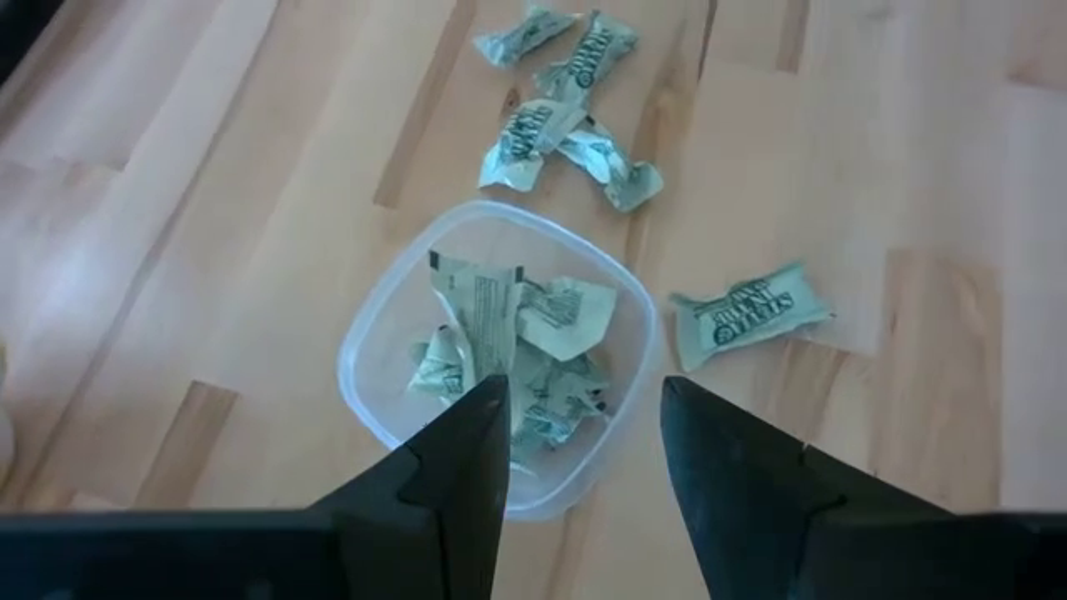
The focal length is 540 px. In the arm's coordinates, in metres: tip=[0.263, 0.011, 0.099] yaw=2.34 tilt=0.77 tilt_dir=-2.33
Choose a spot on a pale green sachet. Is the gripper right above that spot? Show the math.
Pale green sachet: at (769, 305)
Going straight down, the gripper lands at: (579, 463)
Offset right in the picture: about 0.075 m
Offset up in the picture: about 0.056 m
Picture right, in the arm's axes = (cos(yaw), sin(yaw)) = (cos(2.34), sin(2.34)) = (-0.696, 0.718)
Picture up, in the arm's axes = (-sin(yaw), cos(yaw)) = (-0.718, -0.696)
Move = offset right * picture right + offset up * picture up = 0.075 * (-0.696, 0.718) + 0.056 * (-0.718, -0.696) = (-0.092, 0.015) m
Target = tip + move = (0.263, 0.011) + (-0.092, 0.015) = (0.171, 0.026) m
Length of the move = sqrt((-0.092)^2 + 0.015^2) = 0.093 m
Lined up (within 0.02 m)? 0.093 >= 0.02, so no
